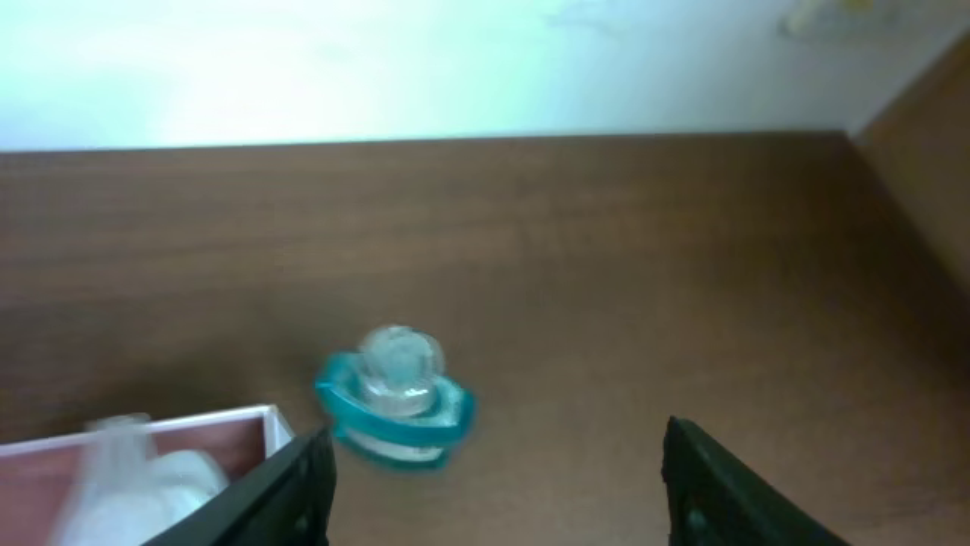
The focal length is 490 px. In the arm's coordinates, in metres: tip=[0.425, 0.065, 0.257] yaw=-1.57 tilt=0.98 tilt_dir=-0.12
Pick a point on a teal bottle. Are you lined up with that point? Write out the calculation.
Teal bottle: at (399, 398)
Spot straight below the gripper: (412, 531)
Gap right in the picture ≈ -0.017 m
Gap up in the picture ≈ 0.038 m
Picture right, in the arm's axes = (cos(yaw), sin(yaw)) = (cos(-1.57), sin(-1.57)) = (0.001, -1.000)
Picture up, in the arm's axes = (-sin(yaw), cos(yaw)) = (1.000, 0.001)
Move = gap right × picture right + gap up × picture up = -0.017 × (0.001, -1.000) + 0.038 × (1.000, 0.001) = (0.038, 0.017) m
New position = tip + move = (0.425, 0.065) + (0.038, 0.017) = (0.463, 0.082) m
Length of the move = √(0.038² + 0.017²) = 0.042 m
Lined up (within 0.02 m)? 0.042 ≥ 0.02, so no
